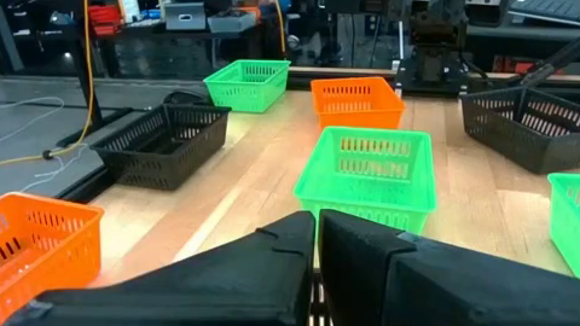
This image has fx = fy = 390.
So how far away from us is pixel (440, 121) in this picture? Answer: 599 millimeters
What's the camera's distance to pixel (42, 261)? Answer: 259 millimeters
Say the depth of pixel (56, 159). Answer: 2335 millimeters
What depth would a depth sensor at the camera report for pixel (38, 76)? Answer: 3911 millimeters
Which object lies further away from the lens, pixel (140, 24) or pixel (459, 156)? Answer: pixel (140, 24)
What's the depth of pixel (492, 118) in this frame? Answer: 495 millimeters
